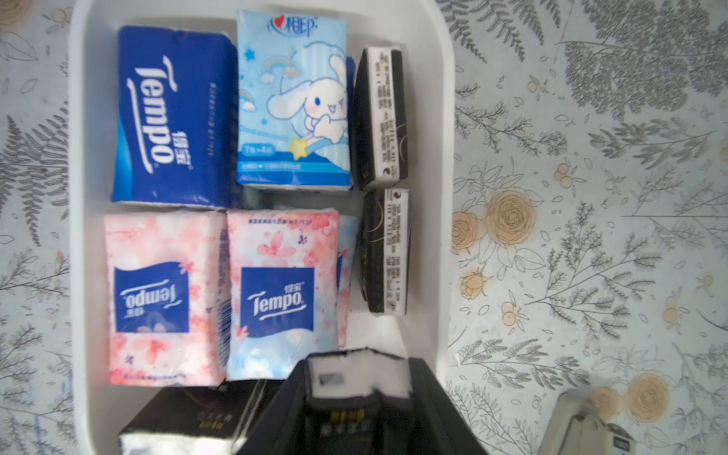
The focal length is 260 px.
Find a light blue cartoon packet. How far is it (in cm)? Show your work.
Pixel: (292, 48)
Edge pixels: (239, 100), (347, 100)
Apparent size = 347 − 239 = 108 px
Physical size ≈ 4.7 cm
Distance from the camera = focal length × physical size / apparent size = 260 × 4.7 / 108 = 11.3 cm
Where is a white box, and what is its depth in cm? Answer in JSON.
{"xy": [408, 24], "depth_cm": 11.9}
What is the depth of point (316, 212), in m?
0.120
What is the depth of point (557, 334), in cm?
19.7
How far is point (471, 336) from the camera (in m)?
0.191
